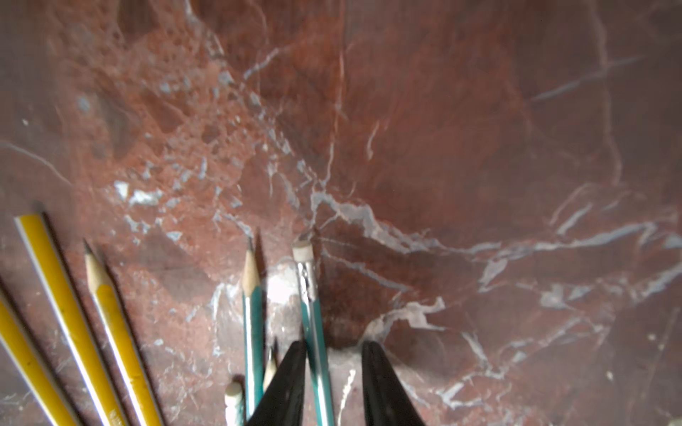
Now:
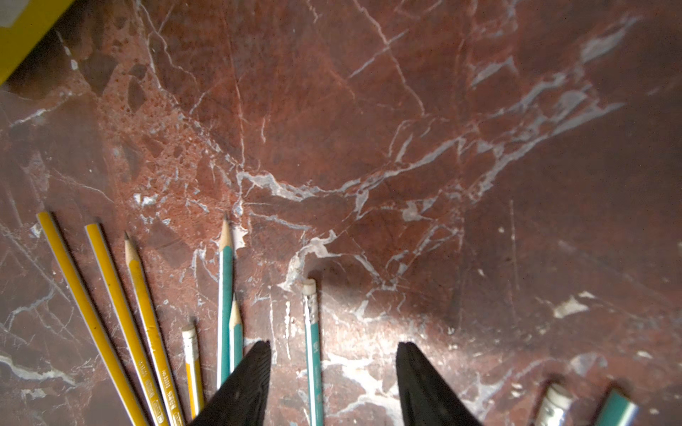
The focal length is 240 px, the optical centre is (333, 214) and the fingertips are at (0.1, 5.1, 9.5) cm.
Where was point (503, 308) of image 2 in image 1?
[618, 414]
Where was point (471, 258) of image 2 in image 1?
[605, 360]
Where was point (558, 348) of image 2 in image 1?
out of view
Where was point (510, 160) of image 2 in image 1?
out of view
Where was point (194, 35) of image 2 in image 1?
out of view
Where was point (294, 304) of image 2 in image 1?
[361, 373]
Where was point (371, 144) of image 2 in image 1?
[531, 202]
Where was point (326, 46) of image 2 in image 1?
[512, 40]
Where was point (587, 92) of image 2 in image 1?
out of view
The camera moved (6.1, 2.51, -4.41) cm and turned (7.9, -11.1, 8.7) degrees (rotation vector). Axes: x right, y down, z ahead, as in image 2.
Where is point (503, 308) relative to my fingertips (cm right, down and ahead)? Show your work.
Same point in image 1: (618, 414)
Lens distortion: small
Without the rotation = (618, 414) rotated by (-7.9, 11.1, -8.7) degrees = (890, 497)
Shift in x = 890 - 503 = 387 px
Pixels from centre = 890 - 333 = 557 px
Depth = (focal length * move right - pixels from centre * move ahead) / shift = (240 * 6.1 - 557 * (-4.41)) / 387 = (1464 - (-2456.37)) / 387 = 3920.37 / 387 = 10.1 cm
Right of the camera ≈ 7.2 cm
Down from the camera ≈ 3.7 cm
From the fingertips = (right, down, depth) - fingertips = (7.2, 3.7, 10.1) - (0.1, 5.1, 9.5) = (7.1, -1.4, 0.6) cm
Would the fingertips close on that exact spot? no
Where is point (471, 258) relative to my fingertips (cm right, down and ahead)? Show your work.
Same point in image 1: (605, 360)
Lens distortion: small
Without the rotation = (605, 360) rotated by (-7.9, 11.1, -8.7) degrees = (825, 403)
Shift in x = 825 - 471 = 354 px
Pixels from centre = 825 - 333 = 492 px
Depth = (focal length * move right - pixels from centre * move ahead) / shift = (240 * 6.1 - 492 * (-4.41)) / 354 = (1464 - (-2169.72)) / 354 = 3633.72 / 354 = 10.3 cm
Right of the camera = (x - centre x) * depth / focal length = (471 - 333) * 10.3 / 240 = 5.9 cm
Down from the camera = (y - centre y) * depth / focal length = (258 - 214) * 10.3 / 240 = 1.9 cm
From the fingertips = (right, down, depth) - fingertips = (5.9, 1.9, 10.3) - (0.1, 5.1, 9.5) = (5.8, -3.2, 0.8) cm
Would the fingertips close on that exact spot? no
